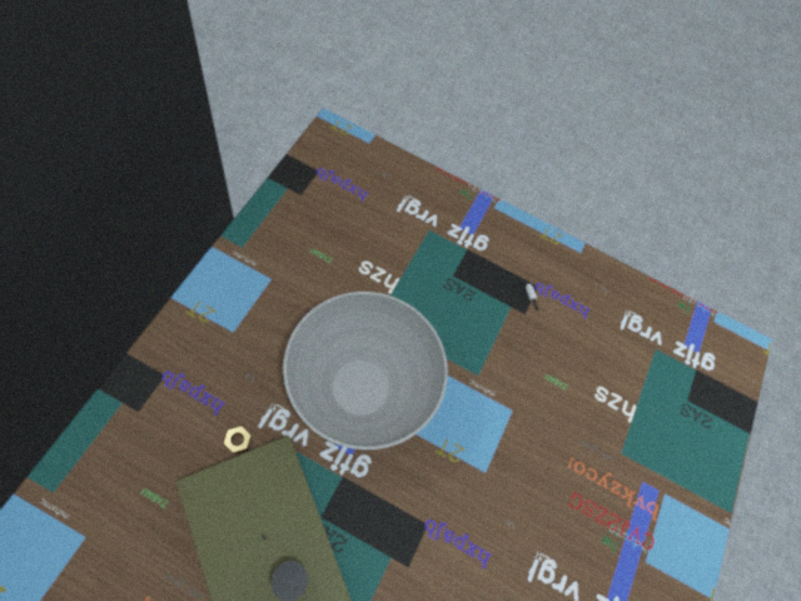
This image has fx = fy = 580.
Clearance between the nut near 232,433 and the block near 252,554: 0.6 centimetres
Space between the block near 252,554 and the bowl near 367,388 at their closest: 4.0 centimetres
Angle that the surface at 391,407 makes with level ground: 46°
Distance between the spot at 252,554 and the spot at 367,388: 22.4 centimetres
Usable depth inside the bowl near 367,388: 8.6 centimetres
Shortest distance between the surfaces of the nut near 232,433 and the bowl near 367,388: 7.6 centimetres
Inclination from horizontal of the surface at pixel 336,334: 54°
